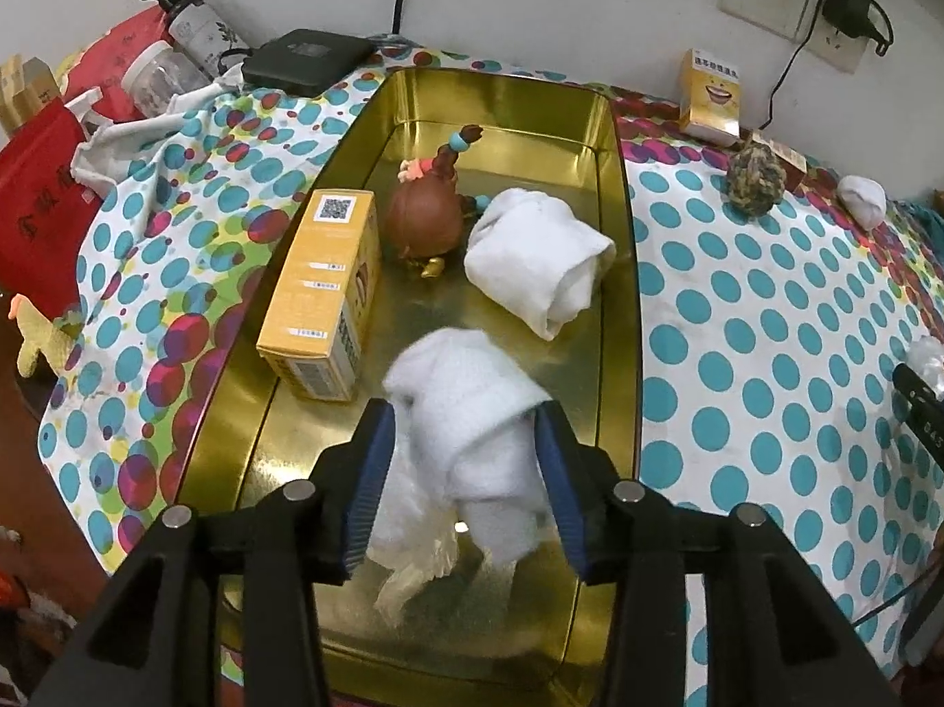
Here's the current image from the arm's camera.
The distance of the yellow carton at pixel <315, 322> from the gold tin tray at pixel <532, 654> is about 16.2 centimetres.
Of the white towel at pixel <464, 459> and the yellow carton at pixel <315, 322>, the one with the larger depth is the yellow carton.
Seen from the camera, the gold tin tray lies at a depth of 12.5 centimetres.
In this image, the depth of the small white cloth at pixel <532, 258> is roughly 17.2 centimetres.
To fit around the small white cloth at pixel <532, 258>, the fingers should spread 6.4 centimetres.
